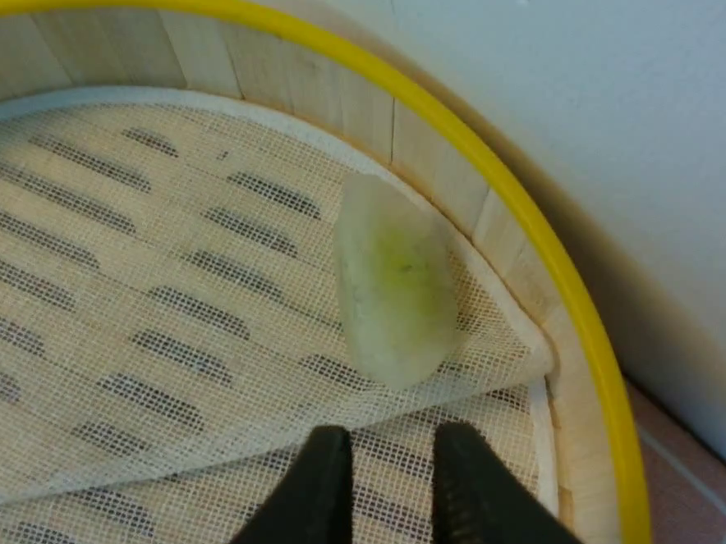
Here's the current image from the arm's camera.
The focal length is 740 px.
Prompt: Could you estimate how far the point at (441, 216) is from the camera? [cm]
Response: 21.2 cm

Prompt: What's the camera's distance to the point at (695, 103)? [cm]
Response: 15.1 cm

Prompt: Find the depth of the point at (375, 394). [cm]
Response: 19.4 cm

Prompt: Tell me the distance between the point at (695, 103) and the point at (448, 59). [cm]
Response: 6.8 cm

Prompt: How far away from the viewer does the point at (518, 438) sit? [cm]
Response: 19.0 cm

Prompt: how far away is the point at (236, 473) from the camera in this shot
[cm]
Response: 18.8 cm

